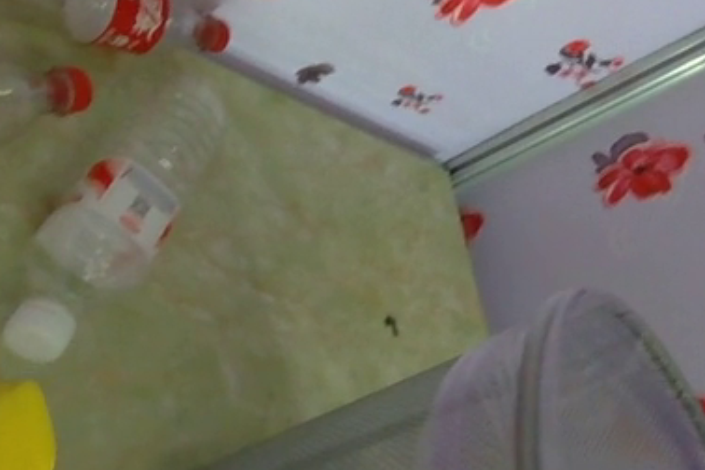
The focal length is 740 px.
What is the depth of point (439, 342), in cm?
75.9
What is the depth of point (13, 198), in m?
0.447
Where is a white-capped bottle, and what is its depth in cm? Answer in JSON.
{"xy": [99, 241], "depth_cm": 42.3}
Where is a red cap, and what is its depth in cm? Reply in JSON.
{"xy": [71, 90], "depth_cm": 46.2}
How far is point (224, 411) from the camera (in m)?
0.504
